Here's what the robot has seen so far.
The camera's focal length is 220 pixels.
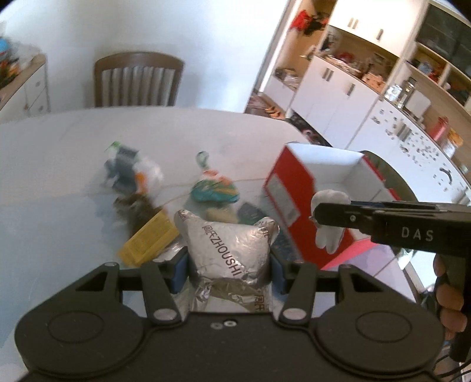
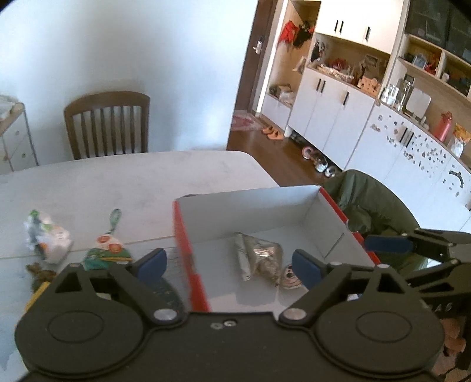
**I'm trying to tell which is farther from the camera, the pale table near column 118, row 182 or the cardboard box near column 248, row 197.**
pale table

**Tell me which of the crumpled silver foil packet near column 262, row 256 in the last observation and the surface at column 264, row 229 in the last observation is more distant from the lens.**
surface at column 264, row 229 in the last observation

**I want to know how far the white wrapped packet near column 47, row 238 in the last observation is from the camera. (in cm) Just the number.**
26.7

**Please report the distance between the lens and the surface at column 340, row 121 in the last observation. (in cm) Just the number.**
188.6

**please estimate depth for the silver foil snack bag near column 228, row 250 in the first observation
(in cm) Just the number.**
13.4

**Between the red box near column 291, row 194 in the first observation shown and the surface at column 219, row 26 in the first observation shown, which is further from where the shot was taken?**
surface at column 219, row 26 in the first observation shown

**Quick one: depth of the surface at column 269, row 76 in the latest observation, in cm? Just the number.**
267.6

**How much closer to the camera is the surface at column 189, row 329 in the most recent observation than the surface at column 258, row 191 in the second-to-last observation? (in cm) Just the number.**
37.9

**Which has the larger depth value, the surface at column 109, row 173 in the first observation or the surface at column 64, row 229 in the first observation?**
surface at column 109, row 173 in the first observation

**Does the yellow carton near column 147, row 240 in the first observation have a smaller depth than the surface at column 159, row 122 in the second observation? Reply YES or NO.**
YES

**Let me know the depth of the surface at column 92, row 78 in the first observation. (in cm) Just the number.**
86.0

